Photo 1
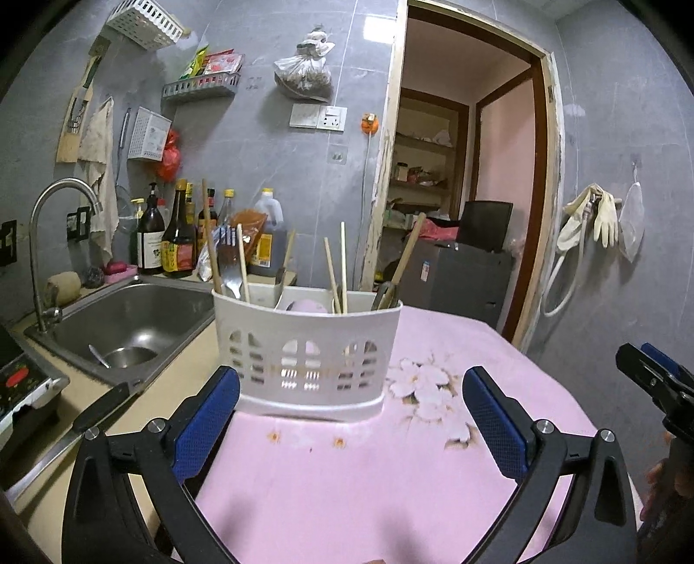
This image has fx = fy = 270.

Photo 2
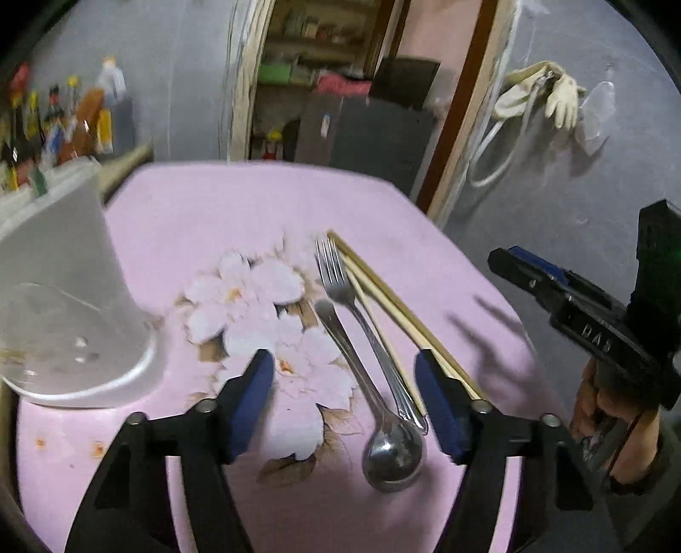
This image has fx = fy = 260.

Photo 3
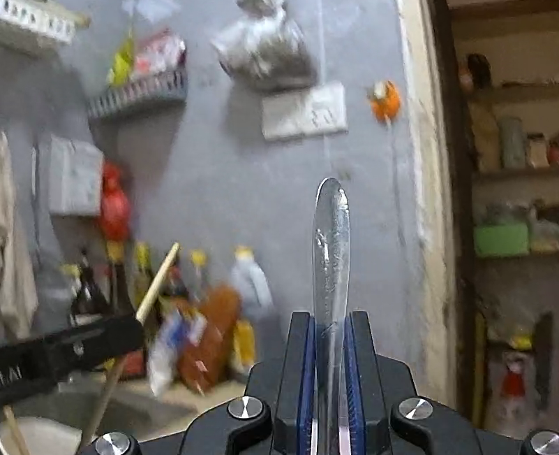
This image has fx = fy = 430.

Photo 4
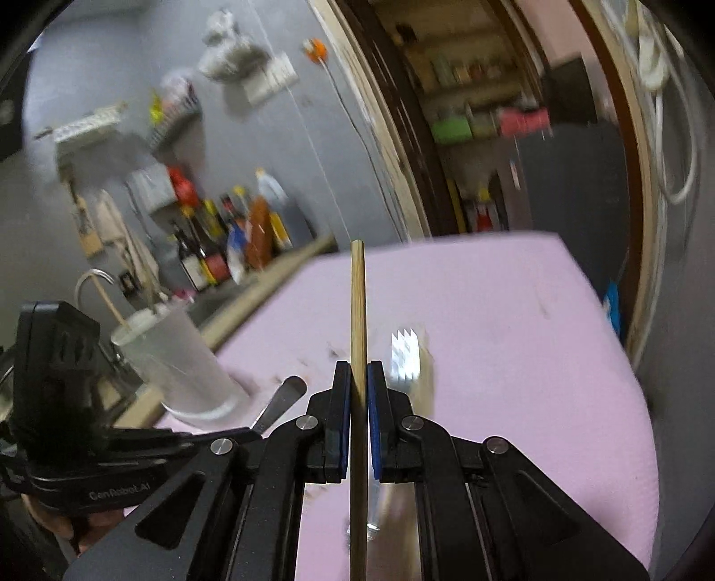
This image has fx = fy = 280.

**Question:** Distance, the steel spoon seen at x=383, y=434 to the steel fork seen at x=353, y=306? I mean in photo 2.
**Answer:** Roughly 10.8 centimeters in a straight line.

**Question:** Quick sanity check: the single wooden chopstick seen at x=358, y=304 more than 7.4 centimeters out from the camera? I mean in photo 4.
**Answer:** yep

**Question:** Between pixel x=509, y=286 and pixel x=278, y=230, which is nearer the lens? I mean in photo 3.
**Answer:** Pixel x=278, y=230 is nearer the lens.

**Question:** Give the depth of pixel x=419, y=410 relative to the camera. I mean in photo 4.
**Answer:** Around 18.3 centimeters.

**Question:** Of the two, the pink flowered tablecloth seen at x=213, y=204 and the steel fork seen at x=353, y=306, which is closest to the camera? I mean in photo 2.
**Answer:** The steel fork, it seems.

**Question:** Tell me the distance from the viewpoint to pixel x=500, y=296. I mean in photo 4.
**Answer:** The camera is 25.7 centimeters from pixel x=500, y=296.

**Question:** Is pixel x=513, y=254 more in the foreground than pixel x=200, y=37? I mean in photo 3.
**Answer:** nope

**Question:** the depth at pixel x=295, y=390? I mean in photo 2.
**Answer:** I'd say 14.7 centimeters.

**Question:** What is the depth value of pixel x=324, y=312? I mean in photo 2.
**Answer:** Roughly 20.3 centimeters.

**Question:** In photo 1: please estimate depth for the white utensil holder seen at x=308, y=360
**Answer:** Around 23.4 centimeters.

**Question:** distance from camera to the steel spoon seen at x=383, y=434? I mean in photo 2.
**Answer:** That's 13.1 centimeters.

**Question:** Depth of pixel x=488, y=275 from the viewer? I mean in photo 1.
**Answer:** 125.8 centimeters, roughly.

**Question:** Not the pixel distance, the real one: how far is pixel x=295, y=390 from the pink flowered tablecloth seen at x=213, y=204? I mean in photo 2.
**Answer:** Looks like 23.8 centimeters.

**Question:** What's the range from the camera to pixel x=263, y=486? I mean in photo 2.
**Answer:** 10.2 centimeters, roughly.

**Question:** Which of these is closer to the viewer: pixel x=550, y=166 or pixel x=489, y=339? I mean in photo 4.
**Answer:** Pixel x=489, y=339 is closer to the camera.

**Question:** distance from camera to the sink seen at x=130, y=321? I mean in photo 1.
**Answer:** About 50.9 centimeters.

